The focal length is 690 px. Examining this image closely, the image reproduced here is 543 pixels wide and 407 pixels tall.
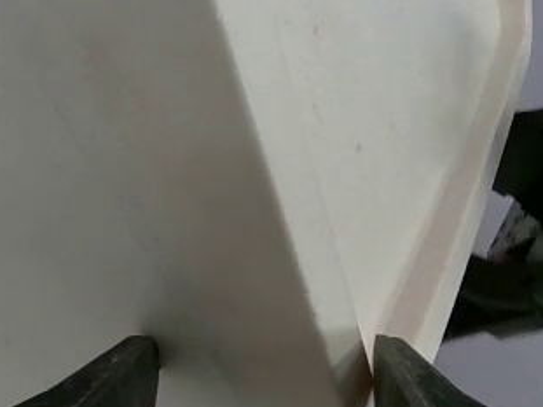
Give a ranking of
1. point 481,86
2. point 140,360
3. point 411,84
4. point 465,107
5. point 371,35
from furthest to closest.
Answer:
point 481,86
point 465,107
point 411,84
point 371,35
point 140,360

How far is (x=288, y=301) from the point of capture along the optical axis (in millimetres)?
124

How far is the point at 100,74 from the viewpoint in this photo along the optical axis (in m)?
0.110

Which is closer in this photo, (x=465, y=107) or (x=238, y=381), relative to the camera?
(x=238, y=381)

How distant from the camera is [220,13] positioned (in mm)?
97

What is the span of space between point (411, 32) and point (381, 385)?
0.583 feet

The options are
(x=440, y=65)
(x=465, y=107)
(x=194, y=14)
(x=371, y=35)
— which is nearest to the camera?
(x=194, y=14)

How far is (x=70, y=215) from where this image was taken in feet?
0.435

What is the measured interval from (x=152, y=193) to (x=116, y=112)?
0.015 meters

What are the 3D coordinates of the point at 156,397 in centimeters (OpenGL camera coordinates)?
(-2.6, -4.4, -15.2)

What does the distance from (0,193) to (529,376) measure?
674mm

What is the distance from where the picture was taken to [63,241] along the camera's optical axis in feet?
0.453

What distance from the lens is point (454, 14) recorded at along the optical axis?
31.5cm

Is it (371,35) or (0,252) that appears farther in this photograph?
(371,35)

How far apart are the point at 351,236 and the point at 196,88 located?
116 millimetres

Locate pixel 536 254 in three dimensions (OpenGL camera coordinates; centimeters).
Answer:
(10.6, -2.0, -27.2)

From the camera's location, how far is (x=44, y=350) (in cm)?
16.5

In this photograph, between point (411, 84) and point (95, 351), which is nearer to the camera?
point (95, 351)

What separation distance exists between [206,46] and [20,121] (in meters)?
0.042

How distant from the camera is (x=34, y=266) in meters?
0.147

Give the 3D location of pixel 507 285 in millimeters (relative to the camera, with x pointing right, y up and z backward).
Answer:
(93, -32, -267)

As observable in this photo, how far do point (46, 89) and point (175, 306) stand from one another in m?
0.048

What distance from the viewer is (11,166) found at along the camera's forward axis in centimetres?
13.1
